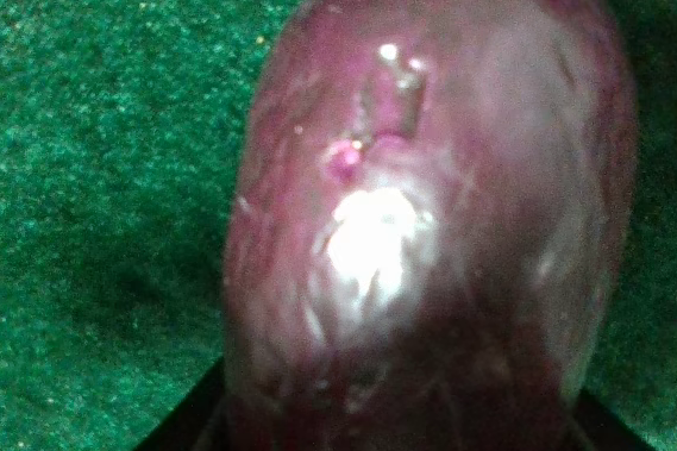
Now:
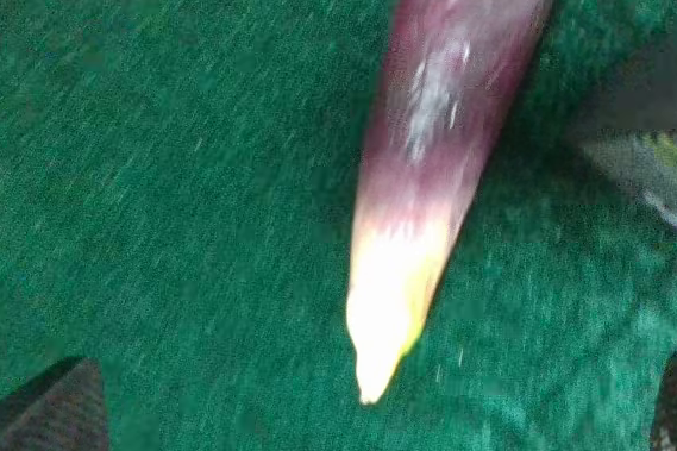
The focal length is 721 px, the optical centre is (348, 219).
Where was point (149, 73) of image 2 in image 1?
out of view
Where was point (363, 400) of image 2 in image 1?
out of view
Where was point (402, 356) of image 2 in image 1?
out of view
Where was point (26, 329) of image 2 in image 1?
out of view
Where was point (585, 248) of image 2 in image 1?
out of view
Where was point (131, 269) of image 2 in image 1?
out of view
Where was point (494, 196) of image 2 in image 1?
out of view
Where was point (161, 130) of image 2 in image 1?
out of view
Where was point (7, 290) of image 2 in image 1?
out of view
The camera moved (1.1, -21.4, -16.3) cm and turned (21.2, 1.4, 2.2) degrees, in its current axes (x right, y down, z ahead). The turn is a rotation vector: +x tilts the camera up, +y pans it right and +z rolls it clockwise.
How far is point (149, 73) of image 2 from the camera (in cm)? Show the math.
In image 1: out of view, so can't triangulate
Estimated depth ≈ 25.5 cm
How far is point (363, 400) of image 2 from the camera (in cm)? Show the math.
In image 1: out of view, so can't triangulate
Estimated depth ≈ 26.7 cm
